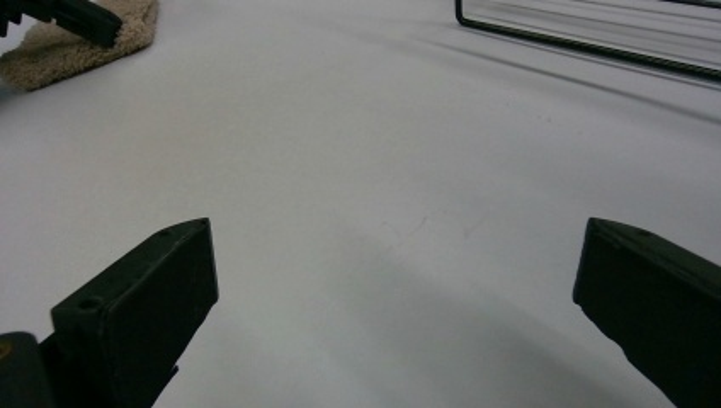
how far the cloth located at (x=80, y=46) from the surface at (x=504, y=288)
Use a full sentence. If something is missing from the image, reply not visible. A straight line from the cloth located at (x=80, y=46) to the surface at (x=504, y=288) would be 38.5 cm long.
Please report the distance between the lens and the surface at (x=386, y=281). Use a full sentence. Looking through the camera, the surface at (x=386, y=281) is about 14.5 cm away.
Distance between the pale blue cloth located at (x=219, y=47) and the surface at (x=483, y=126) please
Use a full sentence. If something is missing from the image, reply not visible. not visible
